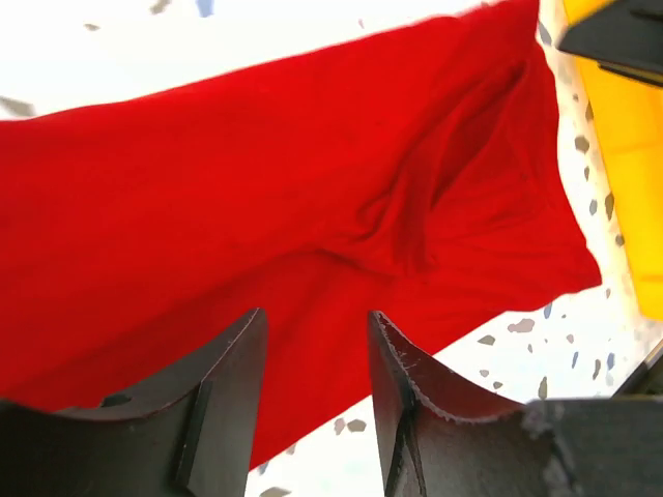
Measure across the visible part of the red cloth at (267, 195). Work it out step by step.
Actual span: about 20.3 cm
Opposite edges: (238, 72), (322, 422)
Apparent span = sqrt((322 - 238)^2 + (422 - 72)^2) = 360 px
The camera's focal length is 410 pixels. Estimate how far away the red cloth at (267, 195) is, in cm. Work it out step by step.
Distance = focal length * actual span / apparent span = 410 * 20.3 / 360 = 23.1 cm
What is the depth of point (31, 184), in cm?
17.6
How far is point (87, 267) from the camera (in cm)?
18.5
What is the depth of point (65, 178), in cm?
18.1
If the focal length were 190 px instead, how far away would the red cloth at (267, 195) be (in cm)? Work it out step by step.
Distance = focal length * actual span / apparent span = 190 * 20.3 / 360 = 10.7 cm
